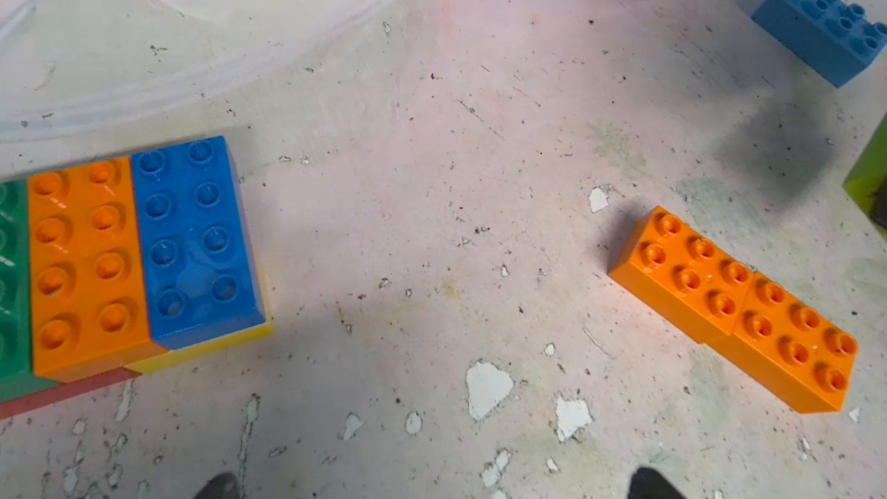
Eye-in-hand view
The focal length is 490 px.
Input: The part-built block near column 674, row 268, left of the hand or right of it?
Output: Right.
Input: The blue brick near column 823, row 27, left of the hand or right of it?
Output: Right.
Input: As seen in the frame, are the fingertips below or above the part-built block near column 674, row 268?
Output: Below.
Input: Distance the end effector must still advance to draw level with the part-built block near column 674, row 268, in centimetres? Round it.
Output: 10 centimetres.
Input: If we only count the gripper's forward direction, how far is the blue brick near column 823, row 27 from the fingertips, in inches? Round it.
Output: 9 inches.
